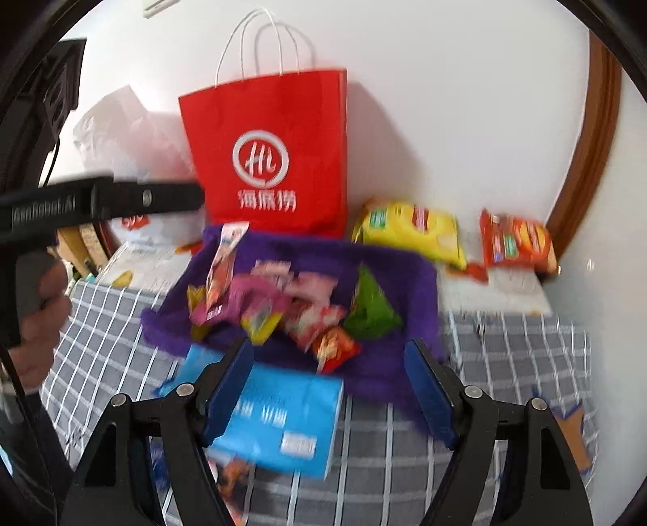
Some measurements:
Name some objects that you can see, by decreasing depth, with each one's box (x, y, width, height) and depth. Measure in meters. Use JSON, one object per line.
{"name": "yellow chip bag", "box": [352, 200, 115, 70], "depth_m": 0.372}
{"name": "red snack package", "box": [445, 262, 44, 22], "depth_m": 0.363}
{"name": "red snack package", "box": [480, 209, 77, 64], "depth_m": 0.359}
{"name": "purple fabric basket", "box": [142, 227, 305, 201], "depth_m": 0.324}
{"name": "red paper bag", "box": [179, 70, 168, 167], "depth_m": 0.295}
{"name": "pink snack package", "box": [284, 271, 54, 34], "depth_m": 0.294}
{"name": "green snack package", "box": [343, 264, 60, 75], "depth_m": 0.262}
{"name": "red snack package", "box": [281, 300, 66, 51], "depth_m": 0.261}
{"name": "pink snack package", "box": [190, 274, 102, 51], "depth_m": 0.254}
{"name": "red snack package", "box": [311, 327, 50, 47], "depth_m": 0.249}

